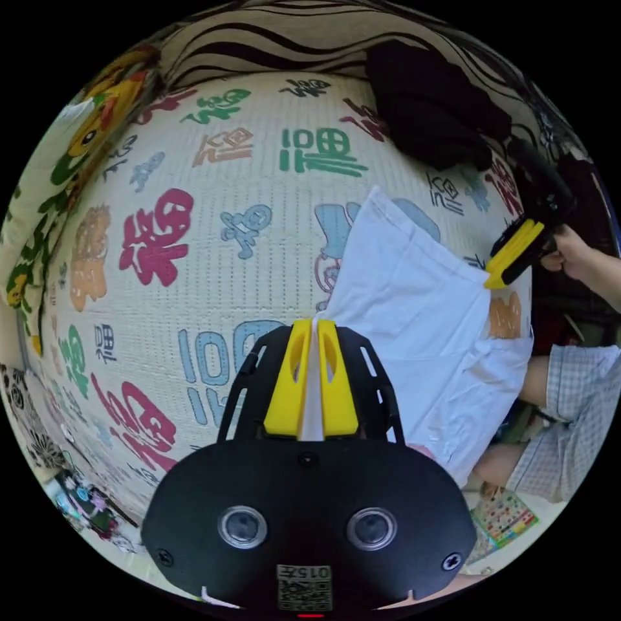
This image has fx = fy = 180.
Question: Has point (202,432) got more than 400 millimeters of space between it and the camera? True or false?
Answer: False.

Question: How far from point (371,254) is point (235,302)?
Answer: The distance is about 179 millimeters.

Question: Give an estimate of the distance between point (341,271) and point (307,187).
Answer: ~123 millimeters

